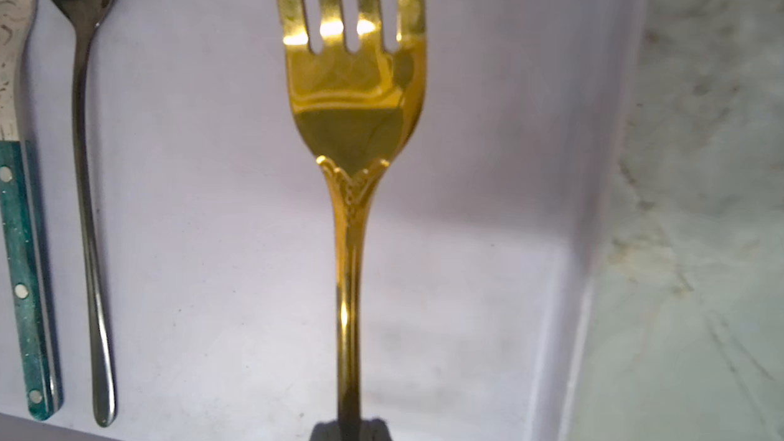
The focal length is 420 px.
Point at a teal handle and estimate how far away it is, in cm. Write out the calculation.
Position in the image: (18, 190)
Edges: (10, 140), (49, 417)
Size in the image = √((49 − 10)² + (417 − 140)²) = 280 px
Physical size ≈ 11.3 cm
Depth = focal length × physical size / size in the image = 420 × 11.3 / 280 = 16.9 cm
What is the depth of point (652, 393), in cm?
14.9
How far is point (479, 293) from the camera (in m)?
0.151
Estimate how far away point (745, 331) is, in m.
0.140
